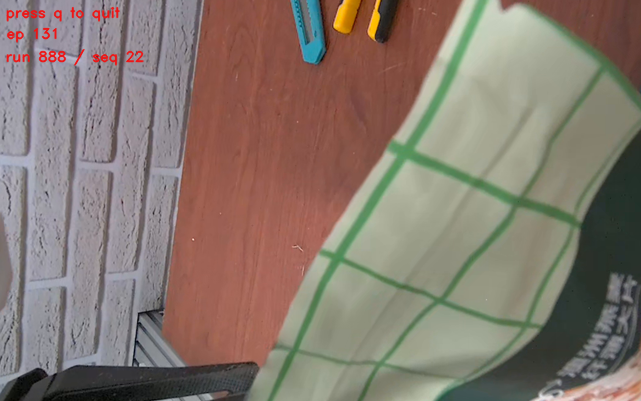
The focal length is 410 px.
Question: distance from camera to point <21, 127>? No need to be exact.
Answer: 47 cm

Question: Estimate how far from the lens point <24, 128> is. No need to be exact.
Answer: 48 cm

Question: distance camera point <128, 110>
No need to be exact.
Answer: 55 cm

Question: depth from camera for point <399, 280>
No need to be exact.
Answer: 8 cm

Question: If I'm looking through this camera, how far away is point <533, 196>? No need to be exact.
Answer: 8 cm

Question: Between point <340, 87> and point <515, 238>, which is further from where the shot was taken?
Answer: point <340, 87>

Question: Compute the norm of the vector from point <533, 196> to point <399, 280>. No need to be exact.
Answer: 3 cm

